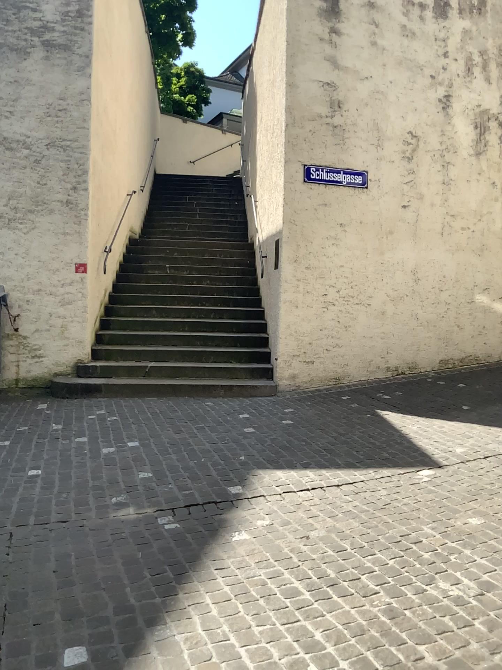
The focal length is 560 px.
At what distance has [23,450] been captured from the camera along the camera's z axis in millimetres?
4664

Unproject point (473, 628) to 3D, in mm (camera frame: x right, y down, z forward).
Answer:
(904, 1205, 2277)

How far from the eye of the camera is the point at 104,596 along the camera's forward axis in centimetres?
252

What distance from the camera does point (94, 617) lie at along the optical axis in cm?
235

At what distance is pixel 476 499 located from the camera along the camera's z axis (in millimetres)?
3596

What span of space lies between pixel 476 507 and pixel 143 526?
2.04 meters

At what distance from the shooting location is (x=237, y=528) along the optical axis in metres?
3.25

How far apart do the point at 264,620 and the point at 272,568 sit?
46 cm

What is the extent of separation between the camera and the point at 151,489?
390cm

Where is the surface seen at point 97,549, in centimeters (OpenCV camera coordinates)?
(-84, 116, 300)

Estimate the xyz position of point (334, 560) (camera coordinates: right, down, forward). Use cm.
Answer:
(42, 115, 283)

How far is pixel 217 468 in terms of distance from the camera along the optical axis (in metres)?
4.34

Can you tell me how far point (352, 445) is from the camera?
4820 millimetres

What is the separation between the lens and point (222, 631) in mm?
2240
